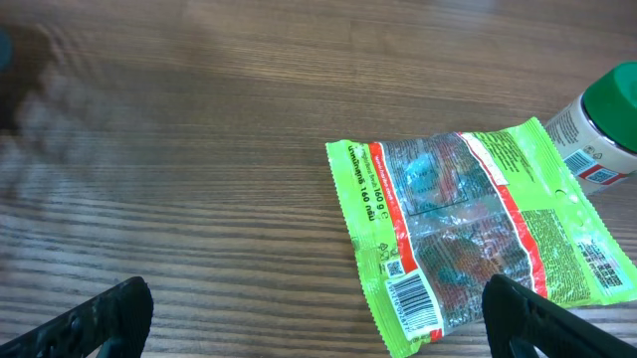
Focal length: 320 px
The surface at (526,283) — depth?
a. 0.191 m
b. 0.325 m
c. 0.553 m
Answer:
a.
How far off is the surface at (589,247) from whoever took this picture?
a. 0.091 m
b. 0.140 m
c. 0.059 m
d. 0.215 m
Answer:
d.
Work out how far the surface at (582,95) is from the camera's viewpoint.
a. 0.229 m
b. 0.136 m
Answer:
a.
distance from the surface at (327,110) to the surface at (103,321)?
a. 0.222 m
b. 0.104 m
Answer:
a.
